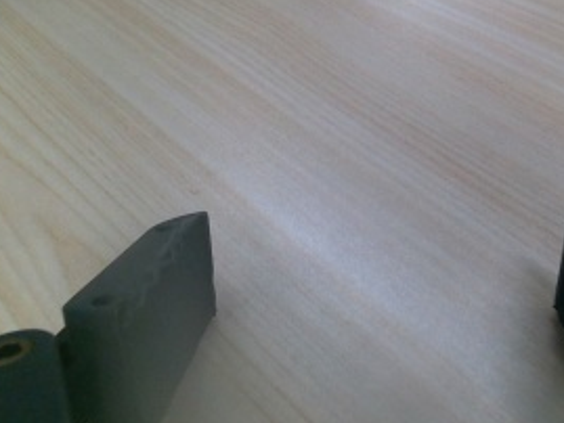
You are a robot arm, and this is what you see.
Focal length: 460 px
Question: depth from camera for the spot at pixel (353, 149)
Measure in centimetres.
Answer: I'd estimate 12.8 cm.

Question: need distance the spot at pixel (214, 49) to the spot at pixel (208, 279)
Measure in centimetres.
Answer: Estimated: 8.8 cm.

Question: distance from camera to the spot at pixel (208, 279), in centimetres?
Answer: 10.0 cm, roughly.

